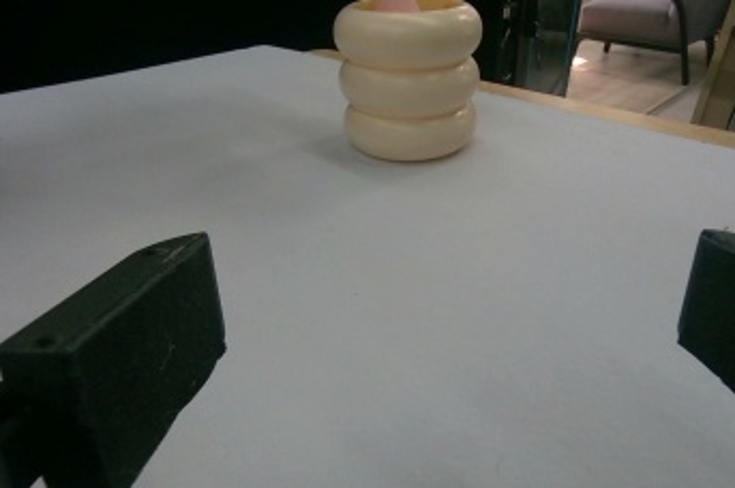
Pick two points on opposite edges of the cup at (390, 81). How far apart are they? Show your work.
True size ≈ 9.6 cm
Edge pixels: (339, 81), (476, 81)
Size in pixels = 476 − 339 = 137 px
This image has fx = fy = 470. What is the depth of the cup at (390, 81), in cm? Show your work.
Distance from the camera = focal length × true size ÷ size in pixels = 470 × 9.6 ÷ 137 = 32.9 cm
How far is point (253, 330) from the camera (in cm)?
20.3
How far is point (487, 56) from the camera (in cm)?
154.9
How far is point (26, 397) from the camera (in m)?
0.055
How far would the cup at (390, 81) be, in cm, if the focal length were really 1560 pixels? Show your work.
Distance from the camera = focal length × true size ÷ size in pixels = 1560 × 9.6 ÷ 137 = 109.3 cm
